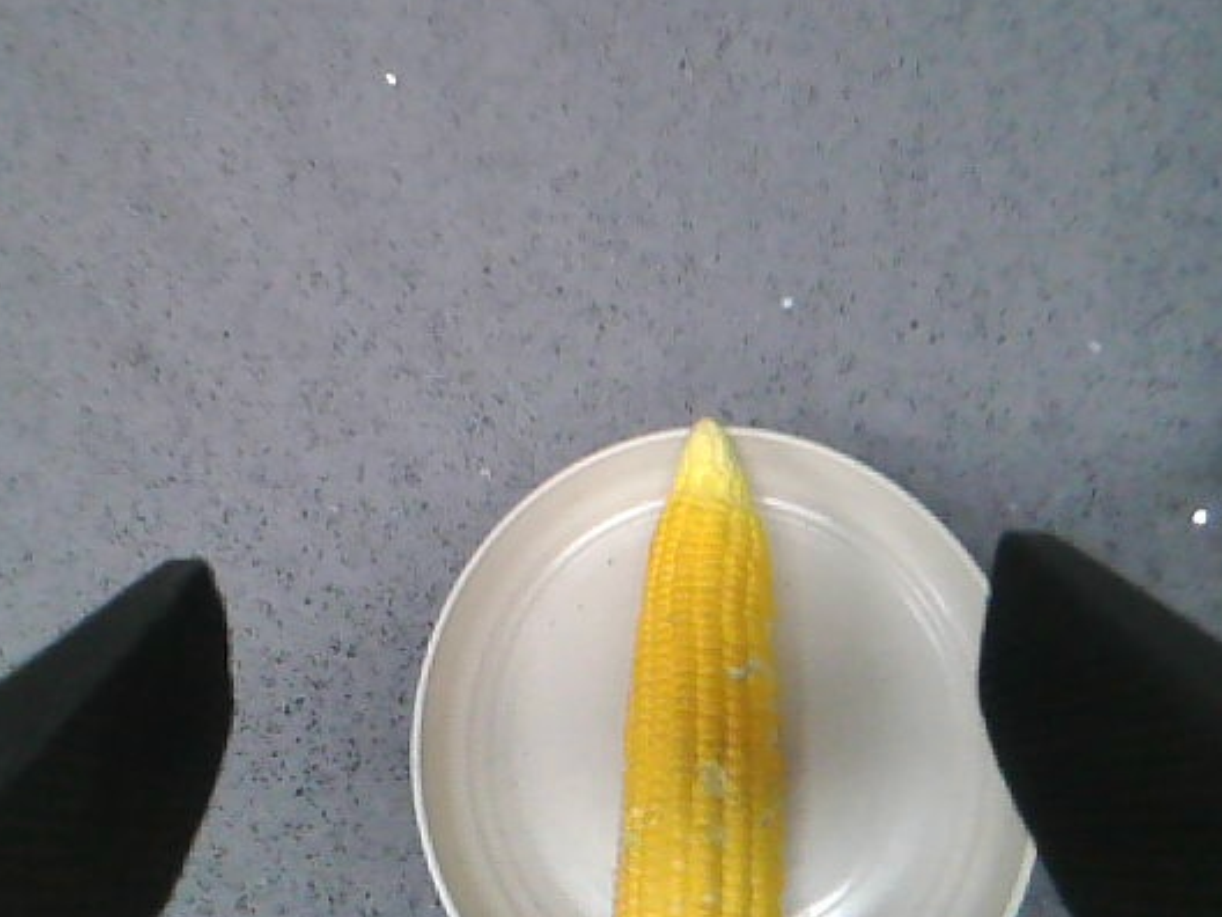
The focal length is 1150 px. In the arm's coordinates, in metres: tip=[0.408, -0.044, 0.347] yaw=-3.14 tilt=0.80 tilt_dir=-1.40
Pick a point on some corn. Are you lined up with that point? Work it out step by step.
Corn: at (704, 765)
Where the gripper would land if lowered vertically: (717, 759)
Error right in the image ≈ -0.004 m
Error up in the image ≈ -0.002 m
Image right, in the arm's axes = (cos(yaw), sin(yaw)) = (cos(-3.14), sin(-3.14)) = (-1.000, -0.002)
Image up, in the arm's axes = (-sin(yaw), cos(yaw)) = (0.002, -1.000)
Move = error right · image right + error up · image up = -0.004 · (-1.000, -0.002) + (-0.002) · (0.002, -1.000) = (0.004, 0.002) m
Target = tip + move = (0.408, -0.044) + (0.004, 0.002) = (0.412, -0.042) m
Length of the move = √(0.004² + 0.002²) = 0.004 m
Lined up (within 0.02 m)? 0.004 < 0.02, so yes
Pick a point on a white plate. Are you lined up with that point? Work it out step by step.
White plate: at (910, 846)
Where the gripper would land if lowered vertically: (717, 759)
Error right in the image ≈ 0.055 m
Error up in the image ≈ -0.022 m
Image right, in the arm's axes = (cos(yaw), sin(yaw)) = (cos(-3.14), sin(-3.14)) = (-1.000, -0.002)
Image up, in the arm's axes = (-sin(yaw), cos(yaw)) = (0.002, -1.000)
Move = error right · image right + error up · image up = 0.055 · (-1.000, -0.002) + (-0.022) · (0.002, -1.000) = (-0.055, 0.022) m
Target = tip + move = (0.408, -0.044) + (-0.055, 0.022) = (0.353, -0.022) m
Length of the move = √((-0.055)² + 0.022²) = 0.059 m
Lined up (within 0.02 m)? 0.059 ≥ 0.02, so no
